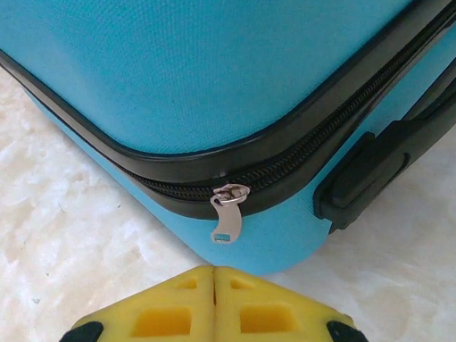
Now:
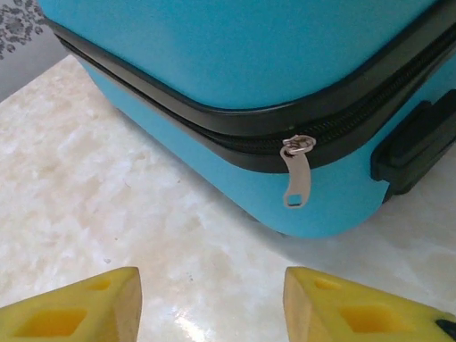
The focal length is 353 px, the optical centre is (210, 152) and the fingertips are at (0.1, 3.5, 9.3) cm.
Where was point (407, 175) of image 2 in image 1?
[349, 214]
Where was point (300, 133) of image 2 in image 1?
[232, 181]
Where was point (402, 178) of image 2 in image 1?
[345, 217]
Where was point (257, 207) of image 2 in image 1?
[195, 244]
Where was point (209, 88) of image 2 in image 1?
[130, 129]
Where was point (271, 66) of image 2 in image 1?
[194, 109]
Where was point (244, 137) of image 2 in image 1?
[171, 184]
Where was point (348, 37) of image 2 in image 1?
[281, 76]
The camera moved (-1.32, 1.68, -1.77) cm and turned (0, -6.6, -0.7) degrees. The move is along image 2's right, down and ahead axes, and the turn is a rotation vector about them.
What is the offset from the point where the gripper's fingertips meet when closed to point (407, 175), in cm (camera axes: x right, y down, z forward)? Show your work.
Match in image 1: (349, 214)
Lens distortion: small
Without the rotation = (349, 214) rotated by (0, 6.6, 0.7) degrees = (398, 219)
Parallax in y = 219 − 175 = 44 px
Pixels from centre = 219 − 152 = 67 px
Depth = (focal length × move down − pixels from centre × move ahead) ÷ parallax = (353 × 1.68 − 67 × (-1.77)) ÷ 44 = (593.04 − (-118.59)) ÷ 44 = 711.63 ÷ 44 = 16.2 cm
Right of the camera = (x − centre x) × depth ÷ focal length = (407 − 210) × 16.2 ÷ 353 = 9.0 cm
Down from the camera = (y − centre y) × depth ÷ focal length = (175 − 152) × 16.2 ÷ 353 = 1.1 cm
Offset = (right, down, depth) − fingertips = (9.0, 1.1, 16.2) − (0.1, 3.5, 9.3) = (8.9, -2.4, 6.9) cm
If I closed now, would that point be between the fingertips? no
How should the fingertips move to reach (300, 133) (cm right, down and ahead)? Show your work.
Match in image 1: (232, 181)
Lens distortion: small
Without the rotation = (232, 181) rotated by (0, 6.6, 0.7) degrees = (273, 182)
Parallax in y = 182 − 133 = 49 px
Pixels from centre = 182 − 152 = 30 px
Depth = (focal length × move down − pixels from centre × move ahead) ÷ parallax = (353 × 1.68 − 30 × (-1.77)) ÷ 49 = (593.04 − (-53.1)) ÷ 49 = 646.14 ÷ 49 = 13.2 cm
Right of the camera = (x − centre x) × depth ÷ focal length = (300 − 210) × 13.2 ÷ 353 = 3.4 cm
Down from the camera = (y − centre y) × depth ÷ focal length = (133 − 152) × 13.2 ÷ 353 = -0.7 cm
Offset = (right, down, depth) − fingertips = (3.4, -0.7, 13.2) − (0.1, 3.5, 9.3) = (3.3, -4.2, 3.9) cm
If I closed now, would that point be between the fingertips? no
